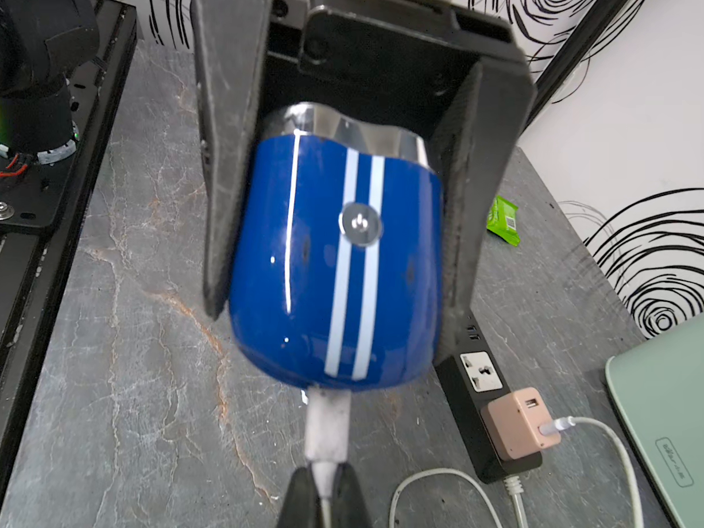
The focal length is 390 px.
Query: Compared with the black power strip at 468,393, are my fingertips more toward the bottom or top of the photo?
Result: Bottom.
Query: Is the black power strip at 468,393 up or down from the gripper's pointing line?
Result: Down.
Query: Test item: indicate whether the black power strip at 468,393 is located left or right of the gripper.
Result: Right.
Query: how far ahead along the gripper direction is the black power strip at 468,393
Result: 19.7 cm.
